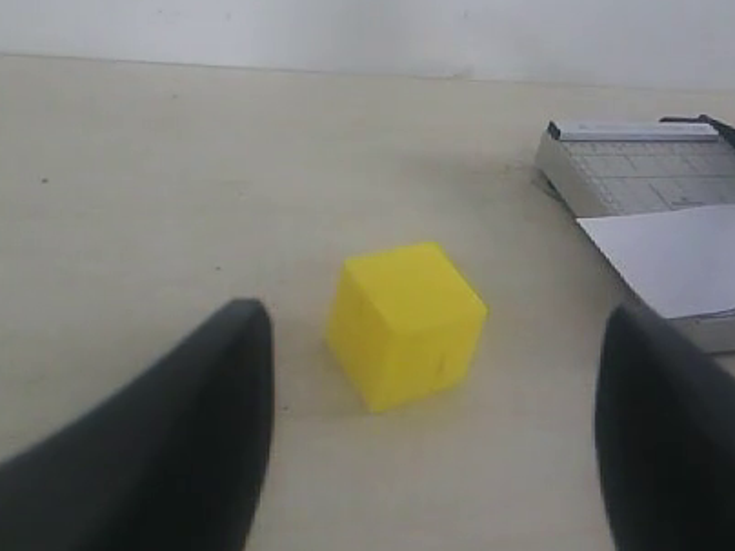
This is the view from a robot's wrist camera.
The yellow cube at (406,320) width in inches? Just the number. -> 3.5
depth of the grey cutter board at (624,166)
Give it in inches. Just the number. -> 27.3
